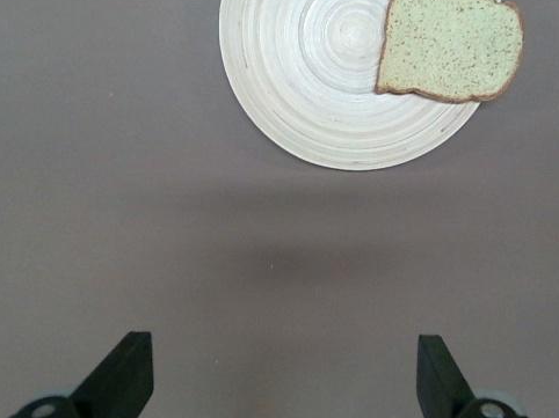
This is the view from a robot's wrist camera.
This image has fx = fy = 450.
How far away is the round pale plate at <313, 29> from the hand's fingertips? around 0.406 metres
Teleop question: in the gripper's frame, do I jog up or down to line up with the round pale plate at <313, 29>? up
